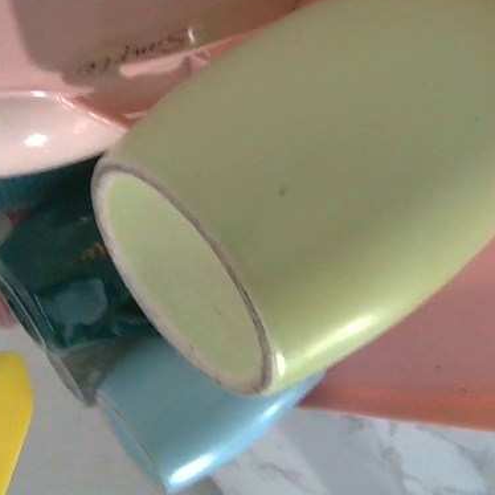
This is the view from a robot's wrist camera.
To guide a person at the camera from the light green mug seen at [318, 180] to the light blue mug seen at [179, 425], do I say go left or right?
left
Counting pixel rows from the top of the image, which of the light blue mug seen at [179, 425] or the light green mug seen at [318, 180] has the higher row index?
the light blue mug
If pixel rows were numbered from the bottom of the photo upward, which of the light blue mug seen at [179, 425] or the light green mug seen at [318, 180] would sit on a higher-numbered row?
the light green mug
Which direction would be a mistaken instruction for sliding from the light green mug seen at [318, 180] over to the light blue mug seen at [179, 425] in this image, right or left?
right
